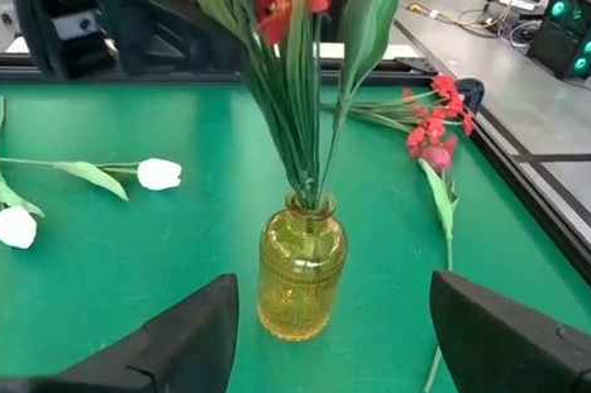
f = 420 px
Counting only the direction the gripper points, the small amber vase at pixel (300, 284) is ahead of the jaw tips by 0.157 metres.
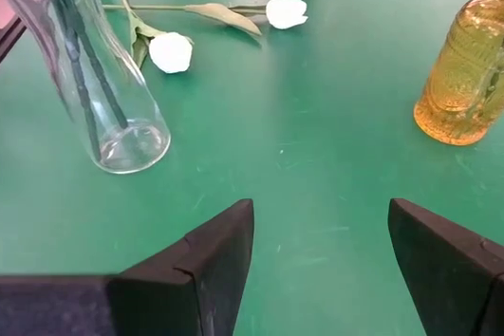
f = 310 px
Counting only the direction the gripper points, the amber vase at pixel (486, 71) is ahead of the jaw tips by 0.119 metres.
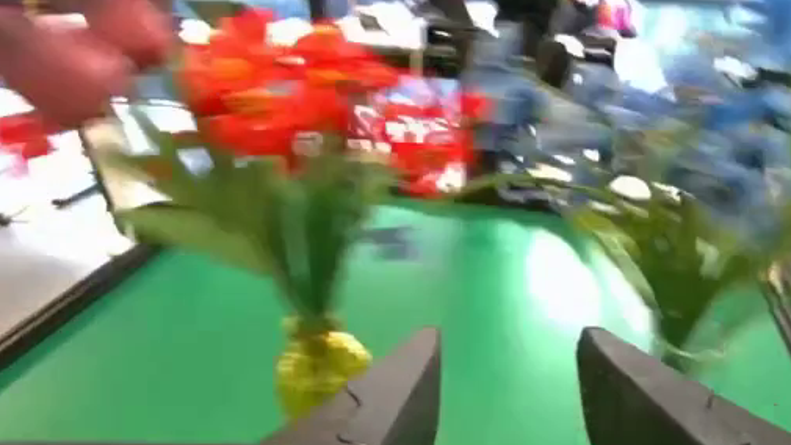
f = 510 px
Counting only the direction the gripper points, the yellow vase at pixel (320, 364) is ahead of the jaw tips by 0.185 metres.
